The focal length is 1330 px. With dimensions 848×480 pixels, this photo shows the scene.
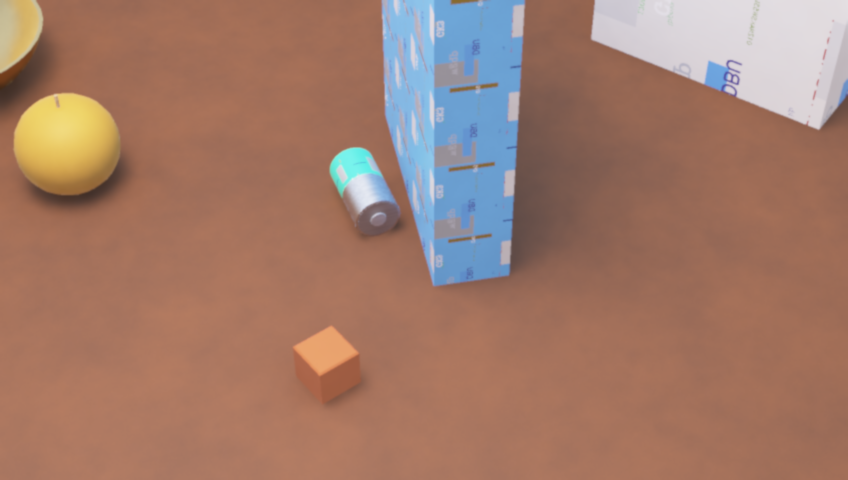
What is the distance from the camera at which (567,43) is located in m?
1.107

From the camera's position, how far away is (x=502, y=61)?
0.783 metres

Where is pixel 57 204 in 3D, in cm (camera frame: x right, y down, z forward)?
(-26.7, -2.6, 96.6)

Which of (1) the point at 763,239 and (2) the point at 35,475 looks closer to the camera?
(2) the point at 35,475

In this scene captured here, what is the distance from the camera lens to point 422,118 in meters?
0.849

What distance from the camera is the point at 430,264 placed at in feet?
2.970

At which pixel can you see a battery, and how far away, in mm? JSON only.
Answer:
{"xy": [364, 192], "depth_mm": 926}

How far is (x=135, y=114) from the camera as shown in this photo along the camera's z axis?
104.1cm

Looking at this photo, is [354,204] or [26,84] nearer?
[354,204]

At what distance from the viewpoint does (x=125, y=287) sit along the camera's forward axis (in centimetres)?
90.5

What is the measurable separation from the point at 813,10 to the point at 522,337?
13.07 inches

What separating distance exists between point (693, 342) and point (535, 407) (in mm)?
119

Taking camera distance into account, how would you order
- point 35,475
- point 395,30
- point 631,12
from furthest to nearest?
1. point 631,12
2. point 395,30
3. point 35,475

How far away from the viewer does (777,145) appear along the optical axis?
101.0 centimetres

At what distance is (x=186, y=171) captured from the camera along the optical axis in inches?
39.05

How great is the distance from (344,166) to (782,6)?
344 millimetres

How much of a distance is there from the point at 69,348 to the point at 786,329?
47.0cm

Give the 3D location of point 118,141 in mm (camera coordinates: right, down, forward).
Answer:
(-221, -71, 960)
